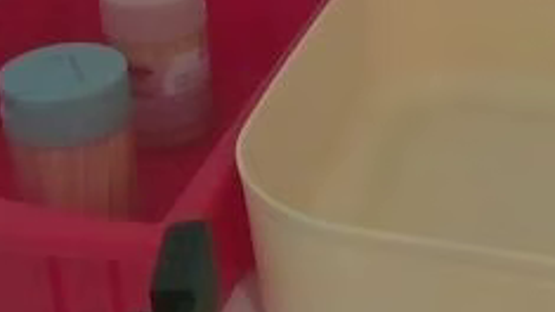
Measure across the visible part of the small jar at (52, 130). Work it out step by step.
Actual span: about 4.6 cm
Endpoints: (5, 133), (130, 127)
Span in the image = sqrt((130 - 5)^2 + (133 - 127)^2) = 125 px
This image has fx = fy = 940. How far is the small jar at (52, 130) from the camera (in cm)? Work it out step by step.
Depth = focal length * actual span / span in the image = 940 * 4.6 / 125 = 34.6 cm
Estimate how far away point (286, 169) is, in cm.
38.3
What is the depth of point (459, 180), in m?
0.442
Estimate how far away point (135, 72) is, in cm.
43.8
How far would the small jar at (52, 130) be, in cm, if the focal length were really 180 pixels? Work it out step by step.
Depth = focal length * actual span / span in the image = 180 * 4.6 / 125 = 6.6 cm
